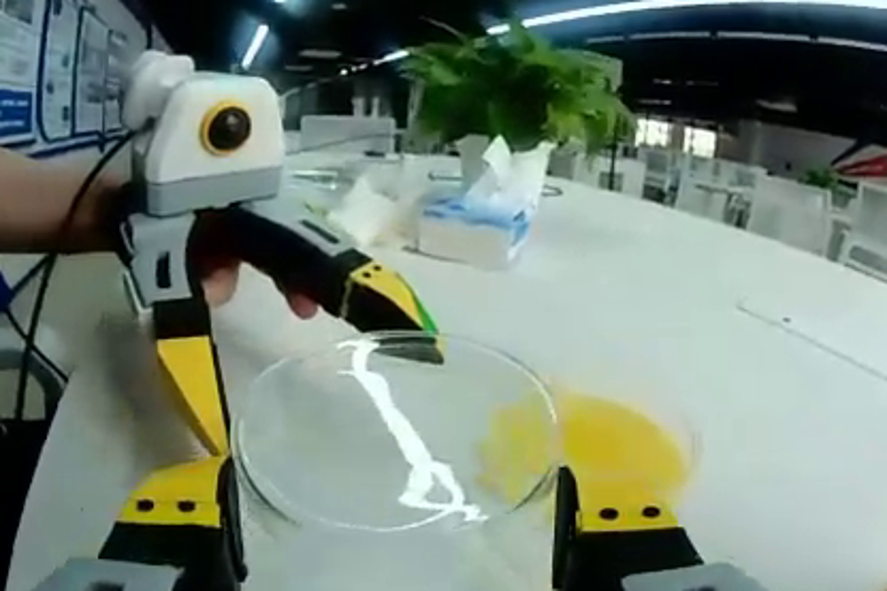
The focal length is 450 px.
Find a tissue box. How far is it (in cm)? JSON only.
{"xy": [457, 229], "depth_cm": 45.6}
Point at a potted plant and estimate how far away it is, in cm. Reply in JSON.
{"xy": [527, 90], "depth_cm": 58.9}
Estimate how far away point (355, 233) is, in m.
0.49
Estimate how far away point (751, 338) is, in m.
0.31
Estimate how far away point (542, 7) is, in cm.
448.7
